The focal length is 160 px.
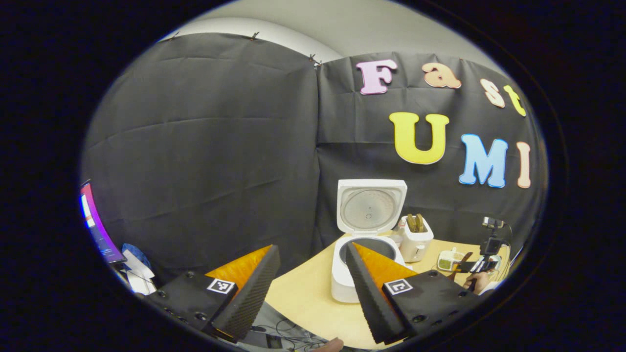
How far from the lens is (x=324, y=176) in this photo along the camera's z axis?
117.8cm

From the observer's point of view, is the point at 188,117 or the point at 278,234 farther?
the point at 278,234

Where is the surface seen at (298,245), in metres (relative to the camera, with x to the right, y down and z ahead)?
(-0.110, 0.583, 1.111)

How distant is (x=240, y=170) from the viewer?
0.730m

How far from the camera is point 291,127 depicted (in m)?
0.955

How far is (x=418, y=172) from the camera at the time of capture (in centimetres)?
75.6

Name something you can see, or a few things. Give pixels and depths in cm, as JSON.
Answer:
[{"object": "rice cooker", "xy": [344, 279], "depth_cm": 34.5}]

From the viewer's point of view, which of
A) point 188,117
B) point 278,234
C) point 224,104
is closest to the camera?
point 188,117

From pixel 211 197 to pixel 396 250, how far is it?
2.738ft

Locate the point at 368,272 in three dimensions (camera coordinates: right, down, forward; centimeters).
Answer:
(3.9, 7.3, 8.5)

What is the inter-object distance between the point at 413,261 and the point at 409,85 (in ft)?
3.634

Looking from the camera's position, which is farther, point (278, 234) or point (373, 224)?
point (278, 234)

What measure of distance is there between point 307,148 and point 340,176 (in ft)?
1.069

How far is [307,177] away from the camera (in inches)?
43.69

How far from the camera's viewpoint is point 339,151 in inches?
41.85

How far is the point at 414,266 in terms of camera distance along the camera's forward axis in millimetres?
490

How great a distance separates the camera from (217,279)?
67 millimetres

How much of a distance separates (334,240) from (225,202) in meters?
0.935
